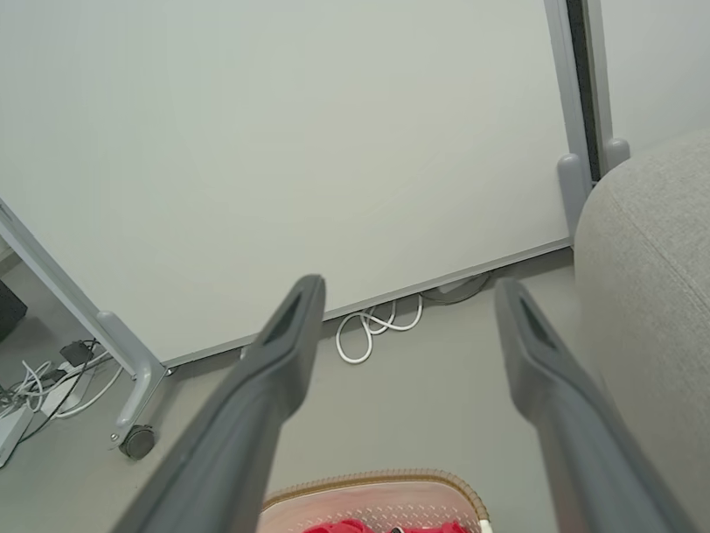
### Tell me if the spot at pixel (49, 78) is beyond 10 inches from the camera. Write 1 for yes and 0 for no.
1

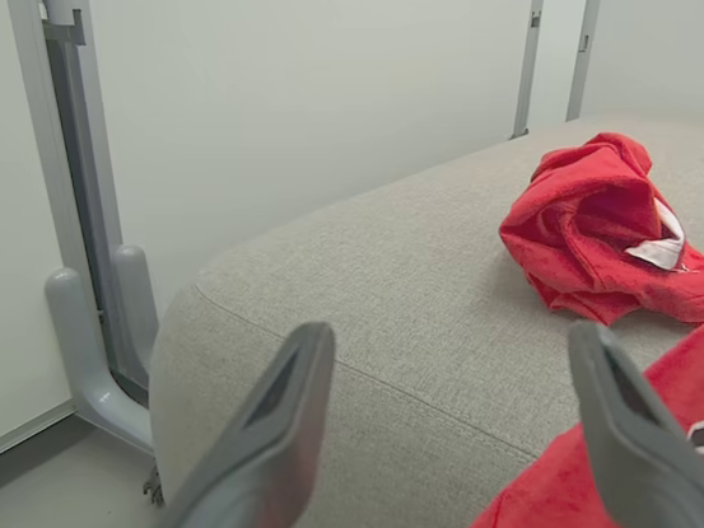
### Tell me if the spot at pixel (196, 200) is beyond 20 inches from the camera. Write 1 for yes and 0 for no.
1

